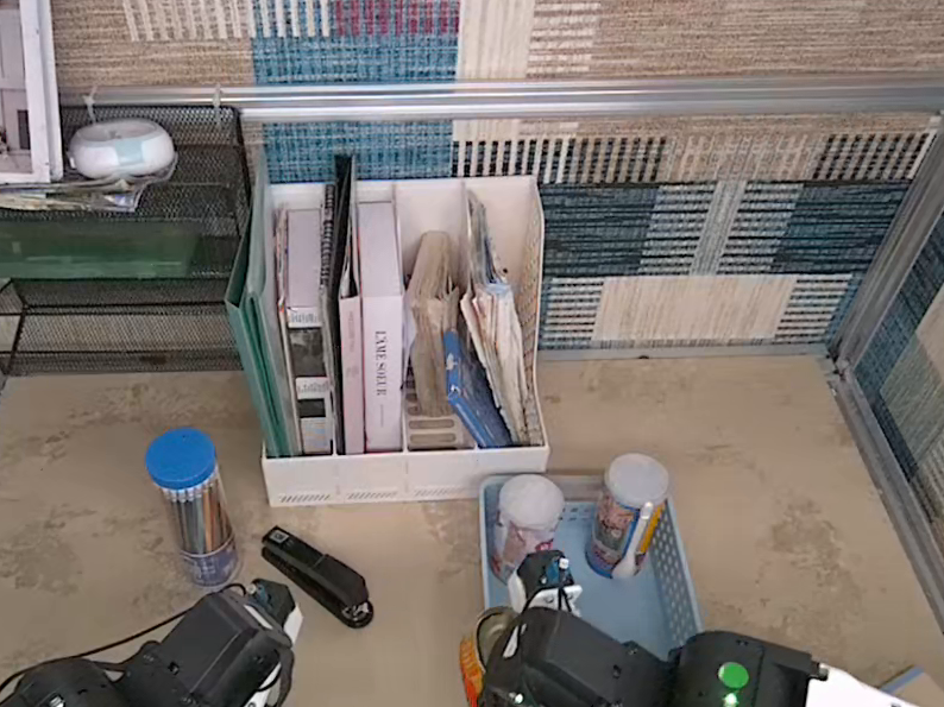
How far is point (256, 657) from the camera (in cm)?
54.2
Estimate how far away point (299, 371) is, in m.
0.989
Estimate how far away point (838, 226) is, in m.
1.121
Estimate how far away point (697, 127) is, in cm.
101.7
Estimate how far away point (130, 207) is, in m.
0.827
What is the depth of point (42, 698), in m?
0.482
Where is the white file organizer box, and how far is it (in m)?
(407, 324), 0.957 m
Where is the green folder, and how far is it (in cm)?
(255, 292), 84.7 cm
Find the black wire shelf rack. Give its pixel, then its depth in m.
(83, 276), 0.994 m
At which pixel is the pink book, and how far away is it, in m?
(375, 387), 1.013 m
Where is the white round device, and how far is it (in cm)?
(111, 147), 87.4 cm
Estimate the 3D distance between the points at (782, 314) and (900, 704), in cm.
87.2
